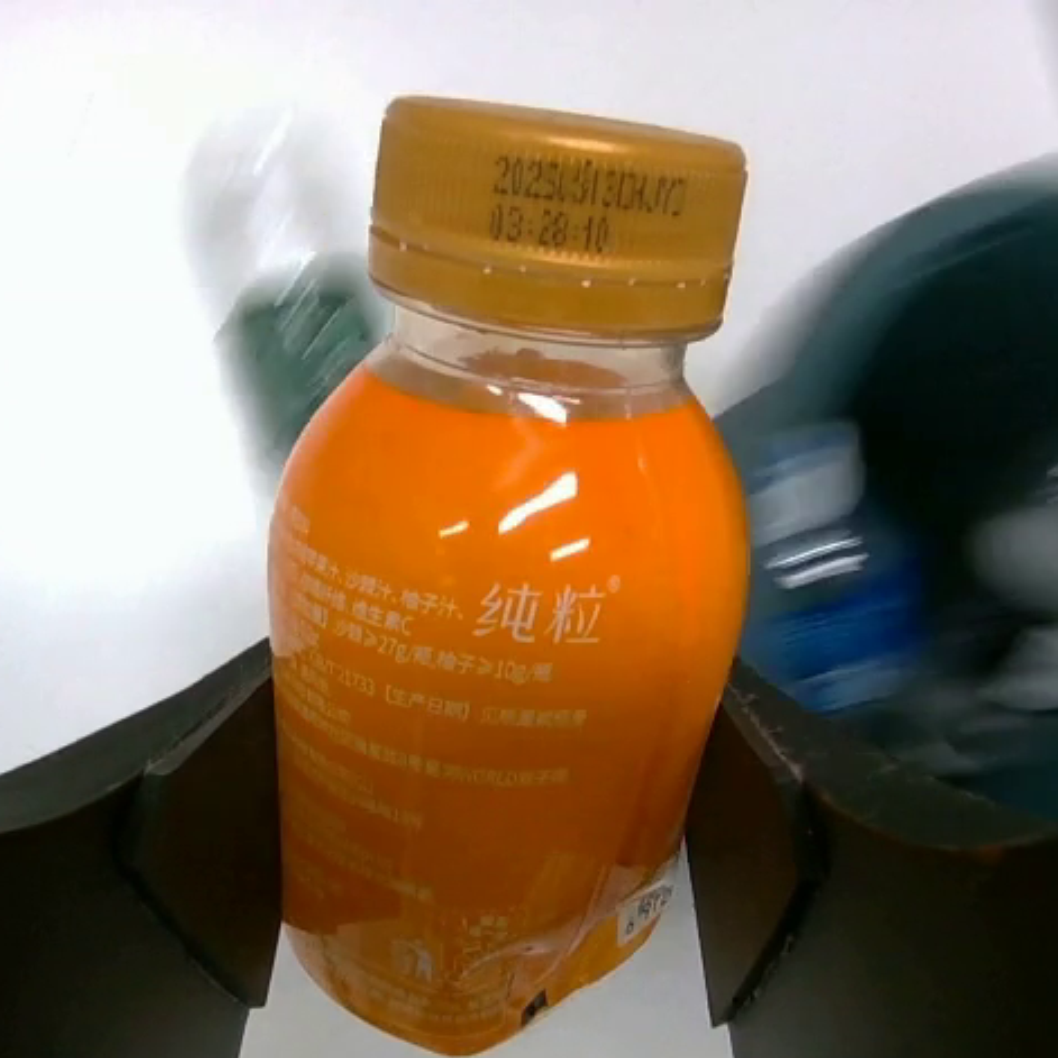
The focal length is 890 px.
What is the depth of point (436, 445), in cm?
8.7
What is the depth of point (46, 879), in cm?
6.5
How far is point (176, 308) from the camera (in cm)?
36.3
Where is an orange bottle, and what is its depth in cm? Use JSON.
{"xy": [511, 537], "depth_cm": 8.5}
